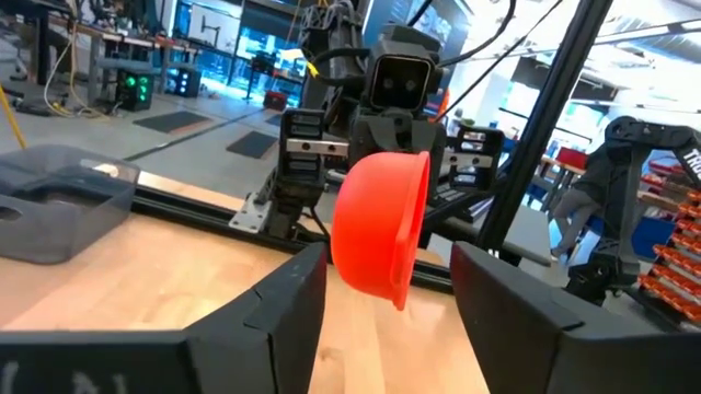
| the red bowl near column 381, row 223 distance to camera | 0.11 m |
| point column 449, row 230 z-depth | 0.84 m |
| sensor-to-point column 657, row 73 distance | 4.39 m |
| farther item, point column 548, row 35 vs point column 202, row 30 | point column 202, row 30 |
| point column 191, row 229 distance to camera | 0.59 m |
